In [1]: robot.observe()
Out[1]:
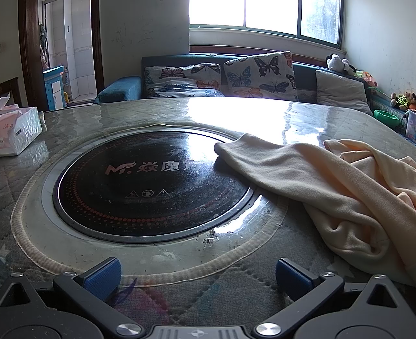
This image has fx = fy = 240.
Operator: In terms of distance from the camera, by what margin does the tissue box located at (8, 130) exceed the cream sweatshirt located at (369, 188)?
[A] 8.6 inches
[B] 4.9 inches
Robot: [B]
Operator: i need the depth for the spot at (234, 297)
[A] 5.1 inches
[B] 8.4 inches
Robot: [A]
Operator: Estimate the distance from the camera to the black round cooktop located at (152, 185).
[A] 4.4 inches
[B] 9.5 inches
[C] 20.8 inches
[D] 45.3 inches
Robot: [B]
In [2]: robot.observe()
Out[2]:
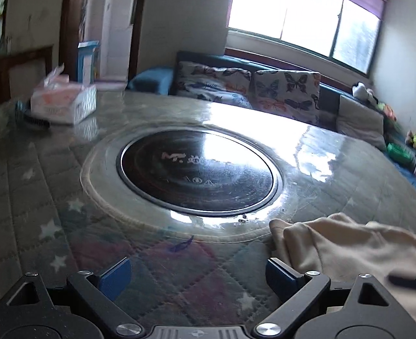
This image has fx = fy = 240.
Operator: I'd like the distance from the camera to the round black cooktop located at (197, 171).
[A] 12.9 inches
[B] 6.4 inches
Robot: [A]
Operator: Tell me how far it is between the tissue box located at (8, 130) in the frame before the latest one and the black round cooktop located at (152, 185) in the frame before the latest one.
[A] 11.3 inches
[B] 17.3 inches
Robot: [A]
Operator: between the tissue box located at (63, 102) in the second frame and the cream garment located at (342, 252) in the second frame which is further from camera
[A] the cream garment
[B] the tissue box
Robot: [B]
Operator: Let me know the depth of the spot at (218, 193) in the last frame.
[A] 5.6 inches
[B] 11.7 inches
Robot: [B]
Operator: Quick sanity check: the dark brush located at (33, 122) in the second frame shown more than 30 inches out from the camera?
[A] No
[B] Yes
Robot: [A]
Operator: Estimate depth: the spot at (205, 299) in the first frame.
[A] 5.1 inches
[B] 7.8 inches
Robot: [A]
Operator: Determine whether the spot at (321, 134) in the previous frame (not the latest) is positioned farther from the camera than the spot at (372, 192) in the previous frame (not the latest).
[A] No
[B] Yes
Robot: [B]
